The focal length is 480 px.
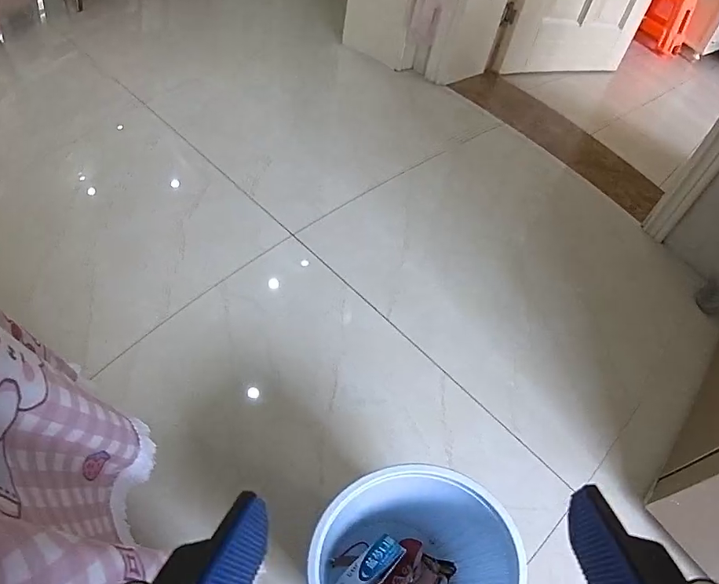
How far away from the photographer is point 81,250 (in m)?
0.96

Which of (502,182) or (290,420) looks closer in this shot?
(290,420)

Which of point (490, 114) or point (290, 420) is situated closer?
point (290, 420)

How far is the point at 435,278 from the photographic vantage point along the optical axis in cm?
99.5

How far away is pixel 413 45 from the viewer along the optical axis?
1.43 meters

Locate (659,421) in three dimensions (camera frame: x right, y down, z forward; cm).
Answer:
(62.4, 25.2, 84.1)

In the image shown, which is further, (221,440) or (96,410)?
(221,440)

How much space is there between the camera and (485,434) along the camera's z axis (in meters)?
0.80

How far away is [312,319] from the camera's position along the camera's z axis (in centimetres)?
90.8

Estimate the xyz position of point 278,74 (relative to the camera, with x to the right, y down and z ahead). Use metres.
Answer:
(-0.273, -0.708, 1.438)

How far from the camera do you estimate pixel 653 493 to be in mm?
713

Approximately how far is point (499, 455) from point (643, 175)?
3.709ft

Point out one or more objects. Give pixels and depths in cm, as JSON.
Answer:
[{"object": "blue-and-white carton", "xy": [375, 564], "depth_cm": 59.3}, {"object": "blue bin", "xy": [515, 568], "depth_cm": 45.3}, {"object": "glossy pale tiled floor", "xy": [334, 199], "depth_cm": 110.4}]

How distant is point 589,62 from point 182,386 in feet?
6.48

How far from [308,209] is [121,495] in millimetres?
819

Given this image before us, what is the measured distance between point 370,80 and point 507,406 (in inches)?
43.95

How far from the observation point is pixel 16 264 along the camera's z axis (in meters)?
0.93

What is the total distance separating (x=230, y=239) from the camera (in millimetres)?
1009
